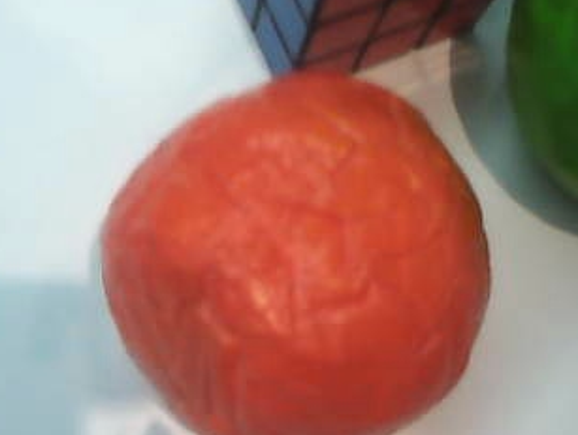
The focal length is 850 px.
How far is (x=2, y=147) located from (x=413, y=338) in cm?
11.3

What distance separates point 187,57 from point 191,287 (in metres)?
0.092

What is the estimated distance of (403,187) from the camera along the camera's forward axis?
0.457 ft

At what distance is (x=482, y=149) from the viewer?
0.723ft

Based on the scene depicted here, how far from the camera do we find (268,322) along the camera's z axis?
132mm

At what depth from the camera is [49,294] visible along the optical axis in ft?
0.633

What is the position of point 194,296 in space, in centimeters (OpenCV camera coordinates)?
(-1.5, 1.3, 13.6)

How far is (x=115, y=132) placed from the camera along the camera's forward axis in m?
0.205

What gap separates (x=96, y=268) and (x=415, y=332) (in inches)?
3.48

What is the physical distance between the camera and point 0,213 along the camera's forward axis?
7.70 inches

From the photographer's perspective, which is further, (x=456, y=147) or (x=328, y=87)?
(x=456, y=147)

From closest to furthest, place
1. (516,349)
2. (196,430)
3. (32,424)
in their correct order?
(196,430) → (32,424) → (516,349)

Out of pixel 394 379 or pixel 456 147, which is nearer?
pixel 394 379

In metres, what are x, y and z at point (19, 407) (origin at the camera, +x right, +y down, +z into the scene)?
(-0.059, 0.041, 0.186)

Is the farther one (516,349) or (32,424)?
(516,349)

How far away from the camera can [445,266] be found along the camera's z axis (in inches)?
5.48

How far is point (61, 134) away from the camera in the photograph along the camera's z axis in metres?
0.203

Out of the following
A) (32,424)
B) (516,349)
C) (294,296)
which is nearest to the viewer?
(294,296)

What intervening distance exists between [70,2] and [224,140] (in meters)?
0.088

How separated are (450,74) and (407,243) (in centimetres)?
10.0

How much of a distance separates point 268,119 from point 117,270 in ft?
0.123

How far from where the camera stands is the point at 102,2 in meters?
0.212

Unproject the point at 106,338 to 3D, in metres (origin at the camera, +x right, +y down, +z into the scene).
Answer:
(-0.041, 0.027, 0.193)
